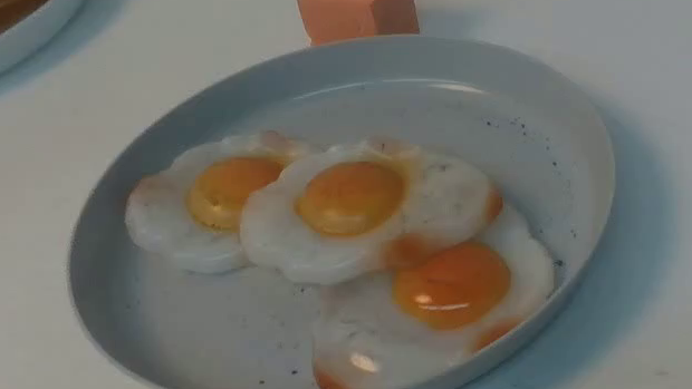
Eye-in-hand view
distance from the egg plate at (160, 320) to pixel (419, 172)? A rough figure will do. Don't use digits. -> Ten centimetres
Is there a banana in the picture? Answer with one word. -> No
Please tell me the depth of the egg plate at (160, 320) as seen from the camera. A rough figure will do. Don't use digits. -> Thirty-four centimetres
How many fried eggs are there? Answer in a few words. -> Three fried eggs
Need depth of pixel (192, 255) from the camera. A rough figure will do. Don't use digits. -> Thirty-six centimetres
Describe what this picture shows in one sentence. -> Fried eggs with orange-yellow yolks lie overlapping on a round grey dish on a white surface, with an orange block-like object just behind it and part of another dish in the corner.
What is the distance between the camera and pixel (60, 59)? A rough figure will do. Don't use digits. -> Fifty centimetres
